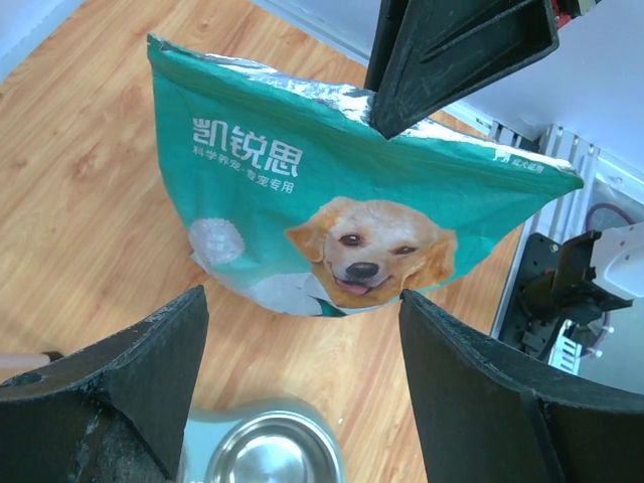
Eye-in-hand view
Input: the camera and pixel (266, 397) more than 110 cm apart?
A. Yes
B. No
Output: B.
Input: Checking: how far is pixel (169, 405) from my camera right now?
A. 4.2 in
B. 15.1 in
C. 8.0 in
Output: A.
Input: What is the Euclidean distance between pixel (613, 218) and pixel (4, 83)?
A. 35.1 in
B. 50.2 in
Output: A.
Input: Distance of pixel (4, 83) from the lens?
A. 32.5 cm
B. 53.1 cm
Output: B.
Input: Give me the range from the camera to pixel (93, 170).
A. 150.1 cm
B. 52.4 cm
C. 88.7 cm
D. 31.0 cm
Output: B.
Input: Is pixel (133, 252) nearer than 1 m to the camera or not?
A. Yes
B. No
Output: A.
